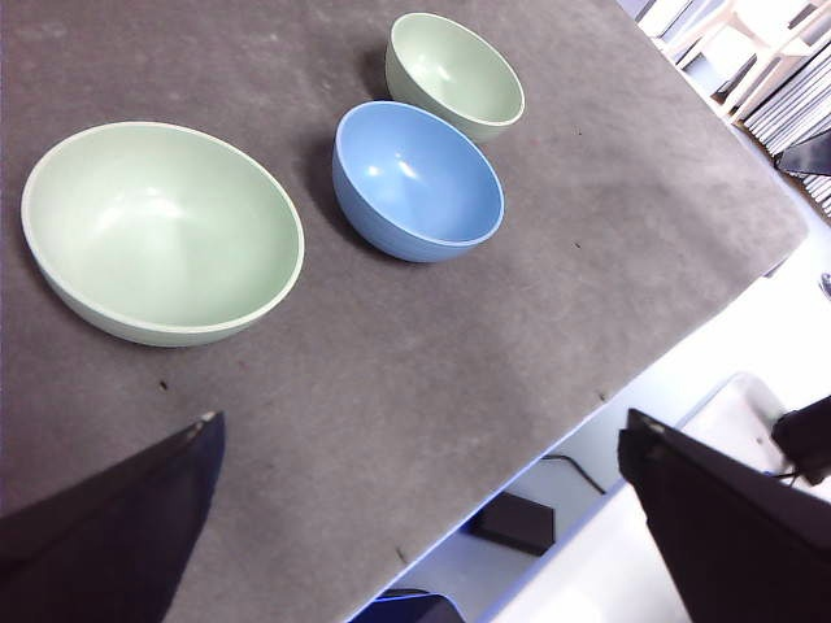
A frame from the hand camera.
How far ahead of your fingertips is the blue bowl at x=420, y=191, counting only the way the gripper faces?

About 38.9 cm

